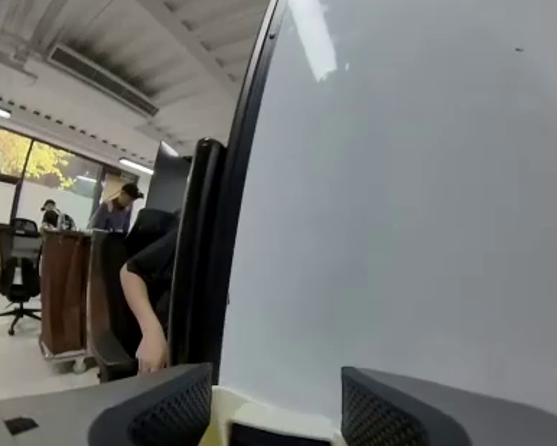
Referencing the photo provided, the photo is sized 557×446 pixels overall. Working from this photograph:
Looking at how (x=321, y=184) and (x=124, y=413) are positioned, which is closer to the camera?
(x=124, y=413)

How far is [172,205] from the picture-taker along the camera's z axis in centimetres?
134.9

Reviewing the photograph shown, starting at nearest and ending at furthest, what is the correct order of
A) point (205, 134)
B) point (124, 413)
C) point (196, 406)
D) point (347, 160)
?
point (124, 413) → point (196, 406) → point (347, 160) → point (205, 134)

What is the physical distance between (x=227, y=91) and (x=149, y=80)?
100.1 centimetres

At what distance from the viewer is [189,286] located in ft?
0.449

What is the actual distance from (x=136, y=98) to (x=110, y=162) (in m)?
1.994

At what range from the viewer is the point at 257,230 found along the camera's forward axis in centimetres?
13.8

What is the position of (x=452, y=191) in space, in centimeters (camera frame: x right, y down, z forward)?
(9.3, -1.9, 10.0)

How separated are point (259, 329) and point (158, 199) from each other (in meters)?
1.331

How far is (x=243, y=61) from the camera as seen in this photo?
6.749 feet

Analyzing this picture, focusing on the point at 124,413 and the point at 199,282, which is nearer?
the point at 124,413

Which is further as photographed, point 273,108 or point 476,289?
point 273,108

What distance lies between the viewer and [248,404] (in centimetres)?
11.1

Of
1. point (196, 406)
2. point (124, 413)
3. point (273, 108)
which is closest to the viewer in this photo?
point (124, 413)

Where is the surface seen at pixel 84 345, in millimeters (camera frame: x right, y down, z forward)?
(-1253, 745, 977)

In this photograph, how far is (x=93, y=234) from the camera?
43.51 inches

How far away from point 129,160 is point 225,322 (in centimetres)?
485.7

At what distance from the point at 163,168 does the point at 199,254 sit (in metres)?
1.389

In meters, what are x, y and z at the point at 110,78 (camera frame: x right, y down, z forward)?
(-1.790, -1.621, 1.827)

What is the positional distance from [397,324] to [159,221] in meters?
0.944

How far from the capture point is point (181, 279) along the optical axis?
0.454 feet

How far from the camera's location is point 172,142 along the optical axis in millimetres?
3808

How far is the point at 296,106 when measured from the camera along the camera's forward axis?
146 millimetres
